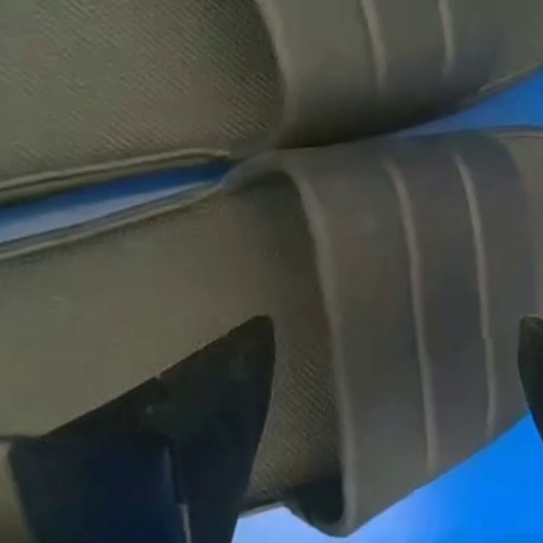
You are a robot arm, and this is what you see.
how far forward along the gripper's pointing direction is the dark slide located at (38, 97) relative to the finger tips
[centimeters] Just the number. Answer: 3.0
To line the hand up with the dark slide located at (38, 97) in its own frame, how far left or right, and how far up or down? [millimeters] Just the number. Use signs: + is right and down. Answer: -86, -53
